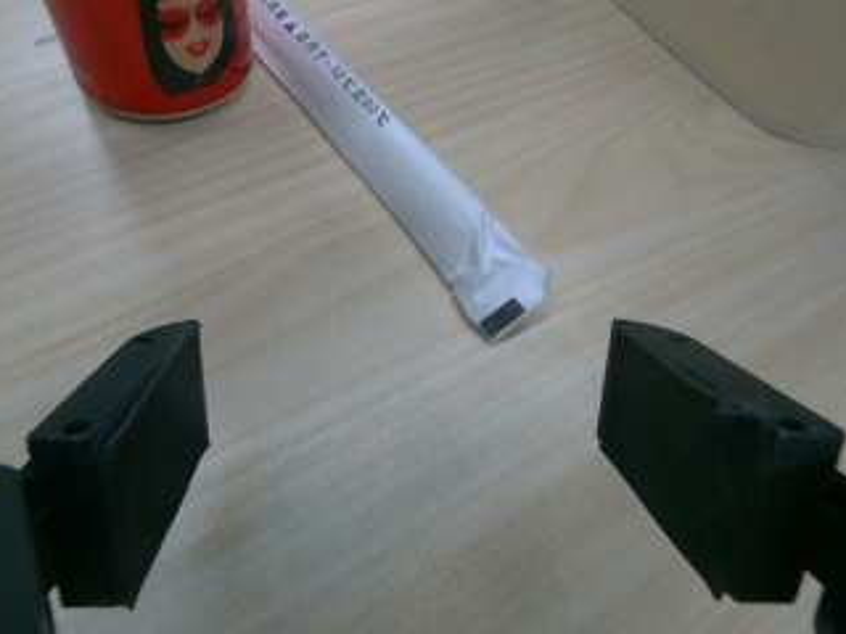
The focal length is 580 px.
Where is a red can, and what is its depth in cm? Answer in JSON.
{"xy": [157, 51], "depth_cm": 15.4}
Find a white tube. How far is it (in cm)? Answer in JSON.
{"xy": [500, 281], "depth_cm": 14.6}
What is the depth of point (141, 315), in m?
0.142
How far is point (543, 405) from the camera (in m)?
0.137
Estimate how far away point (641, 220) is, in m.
0.169
